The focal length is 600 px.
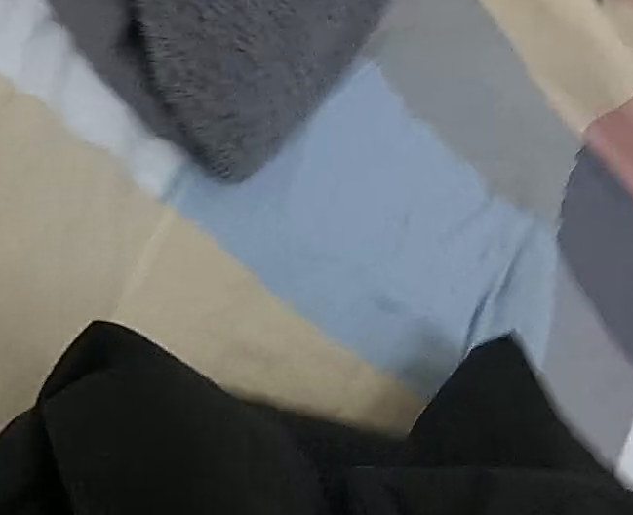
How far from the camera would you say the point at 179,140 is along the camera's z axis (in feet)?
0.918

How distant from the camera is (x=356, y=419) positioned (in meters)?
0.303

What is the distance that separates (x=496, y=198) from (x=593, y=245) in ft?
0.457

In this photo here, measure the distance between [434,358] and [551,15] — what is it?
1.115 ft

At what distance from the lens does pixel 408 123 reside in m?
0.375

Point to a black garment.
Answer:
(210, 469)

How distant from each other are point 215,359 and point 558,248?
12.09 inches

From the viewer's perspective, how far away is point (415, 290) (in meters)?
0.346

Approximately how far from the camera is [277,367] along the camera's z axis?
0.284 metres

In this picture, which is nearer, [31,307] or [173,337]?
[31,307]

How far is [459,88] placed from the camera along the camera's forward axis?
0.418 meters

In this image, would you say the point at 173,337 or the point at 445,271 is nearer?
the point at 173,337

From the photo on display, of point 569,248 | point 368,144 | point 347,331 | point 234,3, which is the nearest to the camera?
point 234,3

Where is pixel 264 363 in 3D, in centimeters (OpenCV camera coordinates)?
(-2.4, 5.0, 28.0)

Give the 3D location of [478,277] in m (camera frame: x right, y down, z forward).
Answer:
(0.105, 0.011, 0.379)

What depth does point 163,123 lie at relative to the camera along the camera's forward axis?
0.900 ft

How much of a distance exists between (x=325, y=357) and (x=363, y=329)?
0.097 ft

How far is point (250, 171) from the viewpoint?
29.5cm
